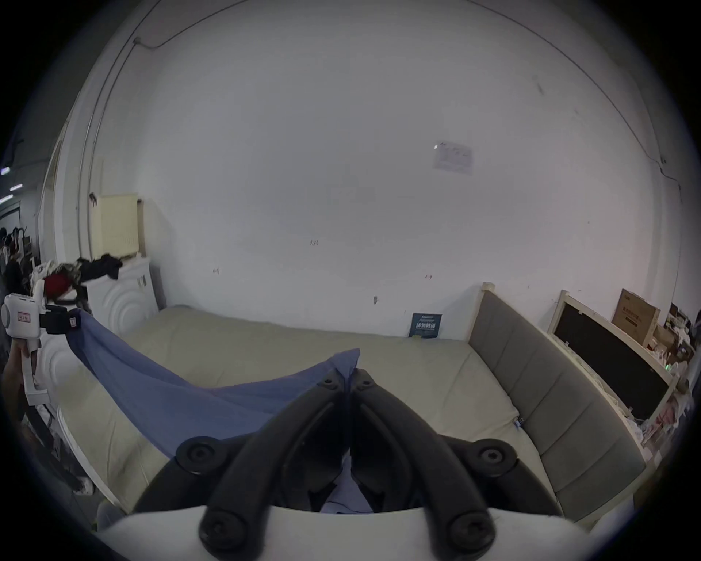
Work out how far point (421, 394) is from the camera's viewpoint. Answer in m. Estimated at 0.678 meters.
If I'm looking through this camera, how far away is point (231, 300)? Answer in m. Its depth is about 1.158 meters.
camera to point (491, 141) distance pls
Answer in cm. I'd estimate 78.5 centimeters.
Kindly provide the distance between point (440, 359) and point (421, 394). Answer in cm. I'd say 26.9 centimeters.
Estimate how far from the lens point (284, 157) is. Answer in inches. Looks like 35.4 inches.
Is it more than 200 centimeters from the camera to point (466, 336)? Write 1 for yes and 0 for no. 0
